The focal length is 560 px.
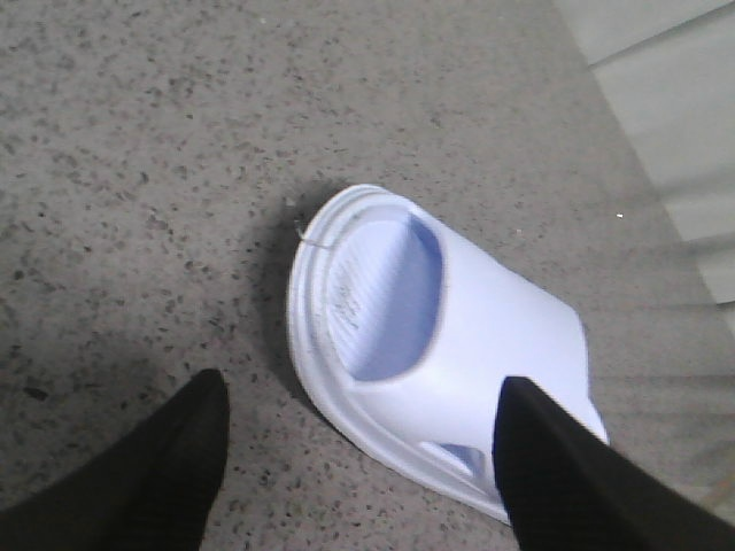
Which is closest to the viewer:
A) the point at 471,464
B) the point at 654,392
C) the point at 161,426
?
the point at 161,426

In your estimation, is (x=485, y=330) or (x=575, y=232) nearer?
(x=485, y=330)

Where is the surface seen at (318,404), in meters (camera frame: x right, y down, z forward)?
(-0.016, 0.050, 0.186)

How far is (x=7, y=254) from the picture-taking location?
5.47 inches

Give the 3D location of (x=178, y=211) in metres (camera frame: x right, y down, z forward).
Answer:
(-0.058, -0.013, 0.175)

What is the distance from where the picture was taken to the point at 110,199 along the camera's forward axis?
161 millimetres

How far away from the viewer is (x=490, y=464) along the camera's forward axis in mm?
207

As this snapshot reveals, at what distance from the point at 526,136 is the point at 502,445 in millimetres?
299

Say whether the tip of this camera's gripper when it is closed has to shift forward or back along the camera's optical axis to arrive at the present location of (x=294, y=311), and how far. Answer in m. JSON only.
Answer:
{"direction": "forward", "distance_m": 0.055}

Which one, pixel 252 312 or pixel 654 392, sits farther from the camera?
pixel 654 392

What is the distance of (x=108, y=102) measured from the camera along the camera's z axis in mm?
165

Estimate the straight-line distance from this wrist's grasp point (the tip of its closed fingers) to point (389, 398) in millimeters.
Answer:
68

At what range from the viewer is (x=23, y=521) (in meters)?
0.063

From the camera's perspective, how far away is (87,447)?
0.145m

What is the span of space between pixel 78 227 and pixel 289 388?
0.280 ft

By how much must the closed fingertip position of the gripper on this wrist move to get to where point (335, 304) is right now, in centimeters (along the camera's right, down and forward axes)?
(-1.0, -1.6, 7.0)

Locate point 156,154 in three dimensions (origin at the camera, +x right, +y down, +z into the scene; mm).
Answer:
(-64, -30, 174)

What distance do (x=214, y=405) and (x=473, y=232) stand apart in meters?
0.226

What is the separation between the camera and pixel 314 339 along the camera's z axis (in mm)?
171

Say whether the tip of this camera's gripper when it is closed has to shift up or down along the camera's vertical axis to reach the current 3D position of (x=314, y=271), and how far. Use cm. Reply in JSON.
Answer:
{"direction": "up", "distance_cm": 2.7}

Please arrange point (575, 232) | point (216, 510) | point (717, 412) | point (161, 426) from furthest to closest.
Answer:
point (717, 412) → point (575, 232) → point (216, 510) → point (161, 426)

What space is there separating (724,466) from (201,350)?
63.0 cm

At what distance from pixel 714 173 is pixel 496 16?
331 millimetres

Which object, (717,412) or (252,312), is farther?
(717,412)

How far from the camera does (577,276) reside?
0.398 m

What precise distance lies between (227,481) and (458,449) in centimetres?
8.5

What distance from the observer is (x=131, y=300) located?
16.0 centimetres
